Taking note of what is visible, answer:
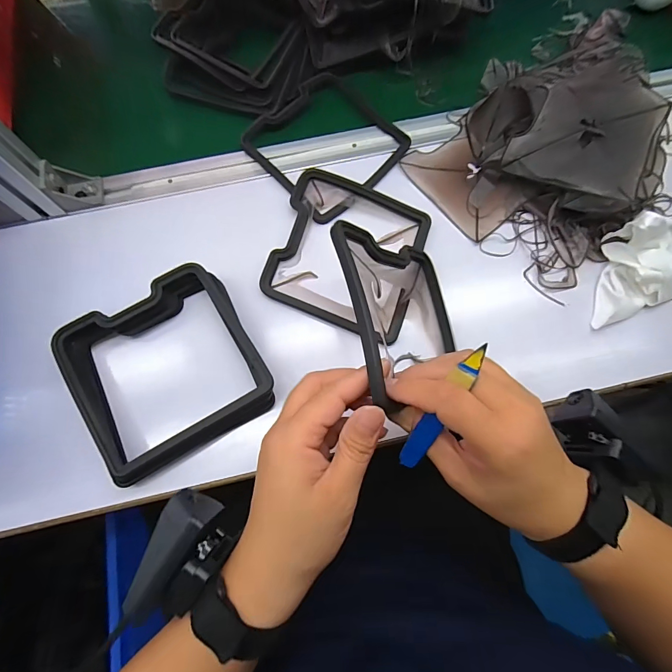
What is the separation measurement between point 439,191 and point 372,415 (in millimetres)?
290

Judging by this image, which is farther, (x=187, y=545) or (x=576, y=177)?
(x=576, y=177)

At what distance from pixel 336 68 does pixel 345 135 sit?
0.309ft

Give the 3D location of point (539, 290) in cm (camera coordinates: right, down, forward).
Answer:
(20.1, -4.5, 37.6)

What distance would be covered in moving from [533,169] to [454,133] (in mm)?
100

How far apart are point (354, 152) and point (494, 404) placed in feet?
1.079

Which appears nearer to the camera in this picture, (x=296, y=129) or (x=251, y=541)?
(x=251, y=541)

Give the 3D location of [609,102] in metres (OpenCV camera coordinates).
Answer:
(0.268, -0.229, 0.372)

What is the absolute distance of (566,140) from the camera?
367mm

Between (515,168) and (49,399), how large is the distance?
0.549 m

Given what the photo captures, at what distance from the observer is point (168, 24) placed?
455mm

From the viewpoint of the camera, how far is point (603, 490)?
0.765 ft

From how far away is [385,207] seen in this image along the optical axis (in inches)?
15.63

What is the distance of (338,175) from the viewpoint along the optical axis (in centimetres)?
40.0

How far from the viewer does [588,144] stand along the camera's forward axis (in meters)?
0.367

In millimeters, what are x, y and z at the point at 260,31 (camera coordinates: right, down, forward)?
(-93, -376, 470)

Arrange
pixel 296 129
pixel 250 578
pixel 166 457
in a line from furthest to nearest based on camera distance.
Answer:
1. pixel 296 129
2. pixel 166 457
3. pixel 250 578

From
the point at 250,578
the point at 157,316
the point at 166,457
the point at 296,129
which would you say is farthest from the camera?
the point at 296,129

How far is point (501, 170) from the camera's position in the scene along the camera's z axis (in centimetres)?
39.2

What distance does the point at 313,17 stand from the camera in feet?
1.426

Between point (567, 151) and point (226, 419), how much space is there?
0.406m

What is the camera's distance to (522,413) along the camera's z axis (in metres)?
0.212

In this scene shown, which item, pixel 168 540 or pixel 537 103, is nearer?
pixel 168 540
